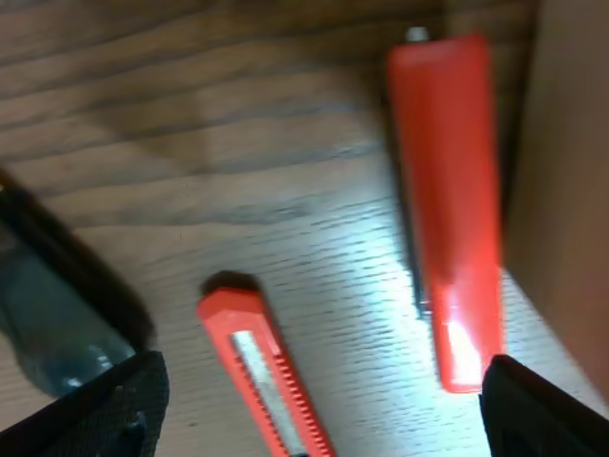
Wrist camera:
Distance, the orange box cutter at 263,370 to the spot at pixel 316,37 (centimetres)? 12.3
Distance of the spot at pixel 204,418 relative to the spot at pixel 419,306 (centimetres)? 11.1
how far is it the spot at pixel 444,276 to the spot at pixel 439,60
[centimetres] 5.4
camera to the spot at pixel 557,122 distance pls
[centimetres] 10.9
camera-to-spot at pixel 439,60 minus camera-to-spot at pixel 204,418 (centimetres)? -9.5
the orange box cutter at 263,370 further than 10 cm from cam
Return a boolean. True
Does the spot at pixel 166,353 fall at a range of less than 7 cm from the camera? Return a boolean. False
